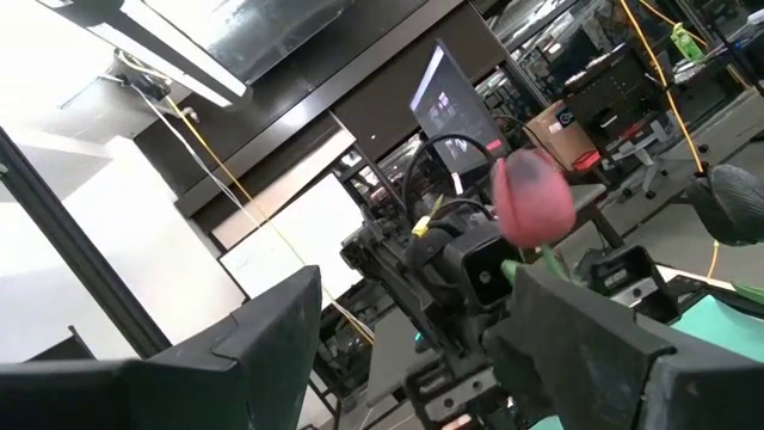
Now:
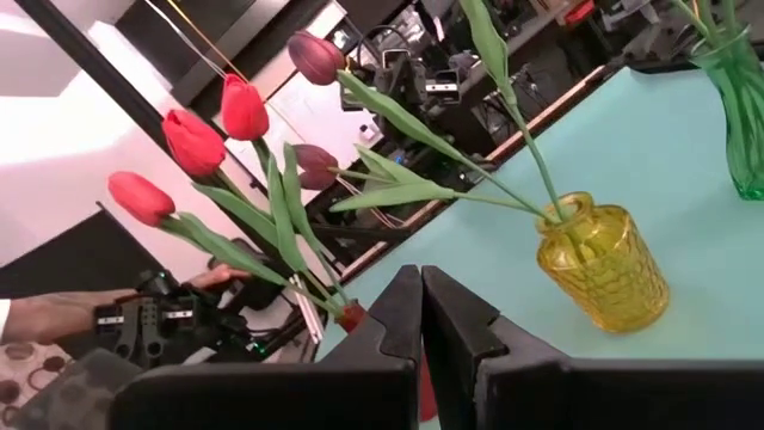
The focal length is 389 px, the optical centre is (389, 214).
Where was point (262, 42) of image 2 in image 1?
[269, 163]
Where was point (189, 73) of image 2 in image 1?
[195, 188]
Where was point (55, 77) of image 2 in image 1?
[61, 186]
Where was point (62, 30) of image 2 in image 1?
[53, 222]
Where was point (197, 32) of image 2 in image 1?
[208, 151]
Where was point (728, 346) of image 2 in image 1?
out of view
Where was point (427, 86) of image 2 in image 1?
hidden
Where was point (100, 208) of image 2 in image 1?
[72, 333]
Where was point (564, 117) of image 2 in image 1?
hidden
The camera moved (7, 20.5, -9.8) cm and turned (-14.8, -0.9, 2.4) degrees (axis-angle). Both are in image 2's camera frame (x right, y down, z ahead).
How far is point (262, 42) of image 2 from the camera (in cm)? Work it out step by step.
In image 1: (269, 163)
Lens distortion: small
Corrected for the turn = (269, 163) rotated by (14.8, 0.9, -2.4) degrees = (263, 61)
Shift in y = 61 − 42 = 19 px
Pixels from centre = 61 − 214 = -153 px
Depth = (focal length × move down − pixels from centre × move ahead) ÷ shift = (389 × 20.5 − (-153) × (-9.8)) ÷ 19 = (7974.5 − 1499.4) ÷ 19 = 6475.1 ÷ 19 = 340.8 cm
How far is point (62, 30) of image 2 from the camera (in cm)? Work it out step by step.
In image 1: (53, 222)
Lens distortion: small
Corrected for the turn = (53, 222) rotated by (14.8, 0.9, -2.4) degrees = (54, 135)
Shift in y = 135 − 30 = 105 px
Pixels from centre = 135 − 214 = -79 px
Depth = (focal length × move down − pixels from centre × move ahead) ÷ shift = (389 × 20.5 − (-79) × (-9.8)) ÷ 105 = (7974.5 − 774.2) ÷ 105 = 7200.3 ÷ 105 = 68.6 cm
